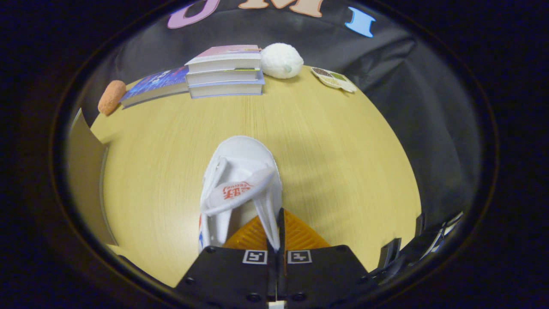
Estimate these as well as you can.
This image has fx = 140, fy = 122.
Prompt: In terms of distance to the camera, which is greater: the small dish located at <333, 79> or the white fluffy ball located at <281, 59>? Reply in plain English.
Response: Comparing how far the small dish located at <333, 79> and the white fluffy ball located at <281, 59> are from the camera, the farther is the small dish.

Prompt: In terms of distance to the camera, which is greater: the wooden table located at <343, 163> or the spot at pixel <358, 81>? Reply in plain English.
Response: Comparing how far the wooden table located at <343, 163> and the spot at pixel <358, 81> are from the camera, the farther is the spot at pixel <358, 81>.

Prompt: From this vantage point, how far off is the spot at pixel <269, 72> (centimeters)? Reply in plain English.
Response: The spot at pixel <269, 72> lies at roughly 32 cm from the camera.

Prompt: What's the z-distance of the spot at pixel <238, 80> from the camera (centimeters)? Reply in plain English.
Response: In camera coordinates, the spot at pixel <238, 80> has a depth of 25 cm.

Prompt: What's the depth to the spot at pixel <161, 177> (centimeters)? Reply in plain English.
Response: The camera is separated from the spot at pixel <161, 177> by 16 cm.

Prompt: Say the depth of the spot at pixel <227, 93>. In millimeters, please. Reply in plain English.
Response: The distance between the lens and the spot at pixel <227, 93> is 275 mm.

